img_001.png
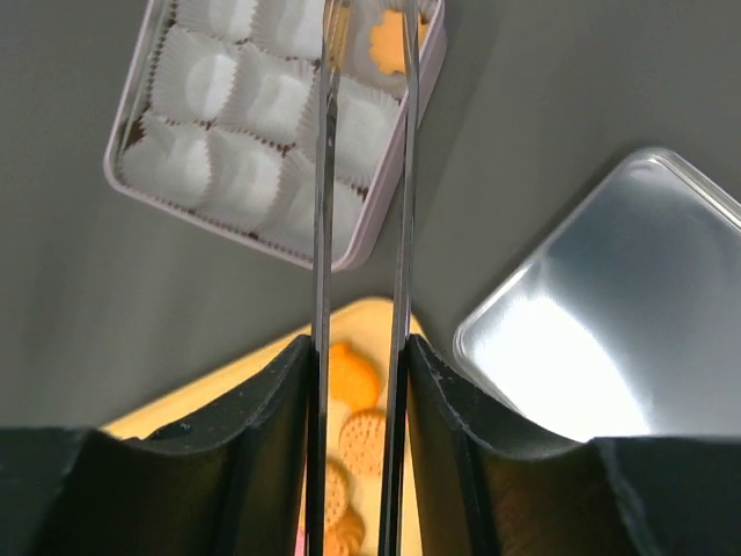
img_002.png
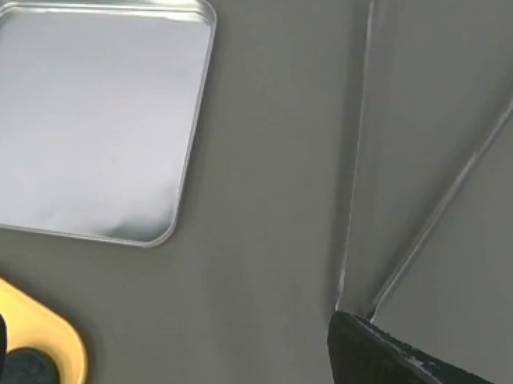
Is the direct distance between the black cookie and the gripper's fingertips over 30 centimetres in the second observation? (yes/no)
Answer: No.
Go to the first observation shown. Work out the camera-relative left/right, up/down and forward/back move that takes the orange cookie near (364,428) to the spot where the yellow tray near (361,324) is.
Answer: 0.2 centimetres left, 7.3 centimetres up, 0.6 centimetres forward.
